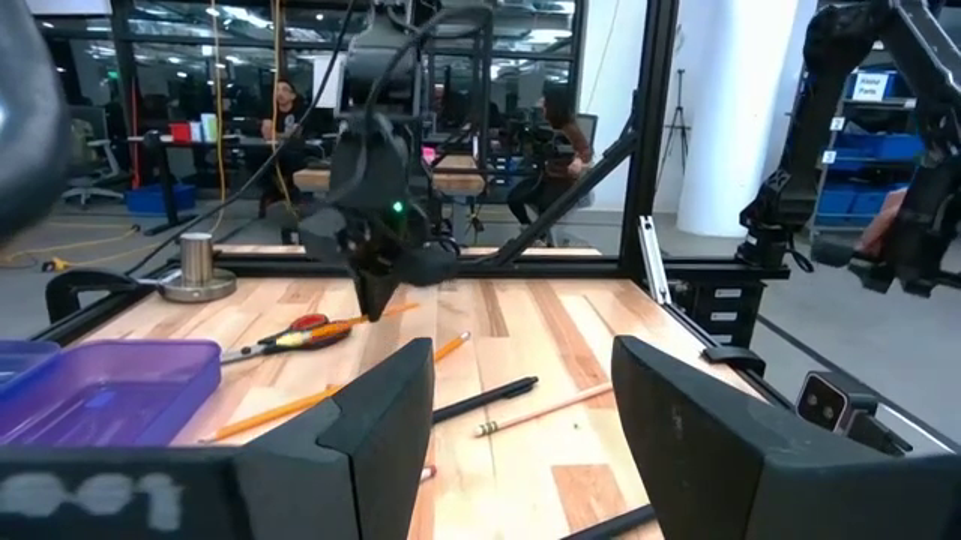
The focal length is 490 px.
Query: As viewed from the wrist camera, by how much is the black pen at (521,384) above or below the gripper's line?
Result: Down 8.2 in
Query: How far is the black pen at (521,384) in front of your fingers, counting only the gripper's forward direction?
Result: 12.3 in
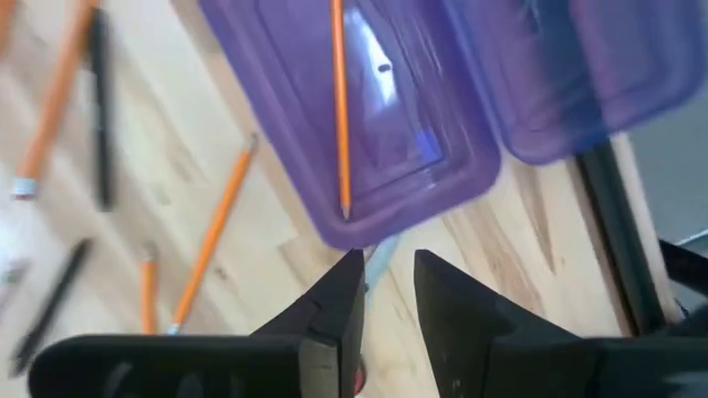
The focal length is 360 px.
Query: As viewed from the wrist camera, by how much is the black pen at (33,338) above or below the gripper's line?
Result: Down 6.1 in
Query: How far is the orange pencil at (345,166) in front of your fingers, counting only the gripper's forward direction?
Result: 6.6 in
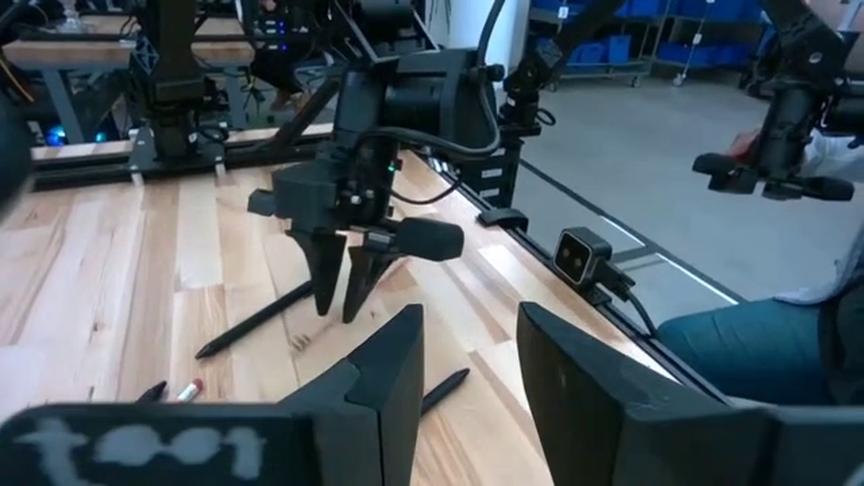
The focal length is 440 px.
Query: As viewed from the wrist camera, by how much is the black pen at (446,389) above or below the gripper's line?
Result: Down 6.2 in
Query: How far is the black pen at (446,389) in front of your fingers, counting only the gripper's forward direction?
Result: 6.9 in
